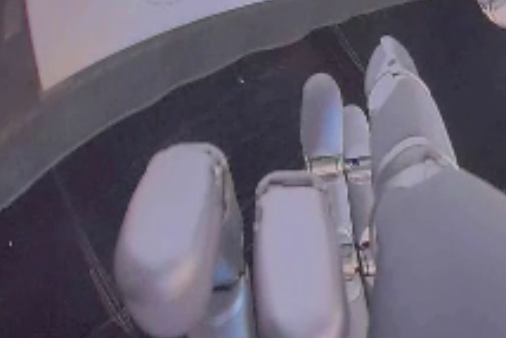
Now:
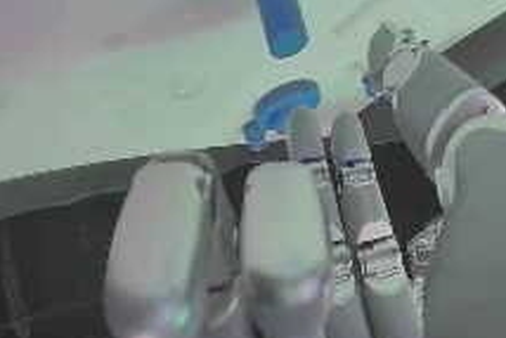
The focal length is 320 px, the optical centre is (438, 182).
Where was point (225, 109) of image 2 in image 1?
out of view
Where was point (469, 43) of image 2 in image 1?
out of view
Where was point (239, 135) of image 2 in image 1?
out of view
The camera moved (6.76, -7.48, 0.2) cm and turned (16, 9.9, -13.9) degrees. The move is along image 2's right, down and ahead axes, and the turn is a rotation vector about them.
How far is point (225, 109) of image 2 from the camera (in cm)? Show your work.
Same point in image 1: out of view, so can't triangulate
Depth by eye ≈ 22.7 cm
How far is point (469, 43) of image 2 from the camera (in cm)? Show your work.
Same point in image 1: out of view, so can't triangulate
Depth by eye ≈ 38.6 cm
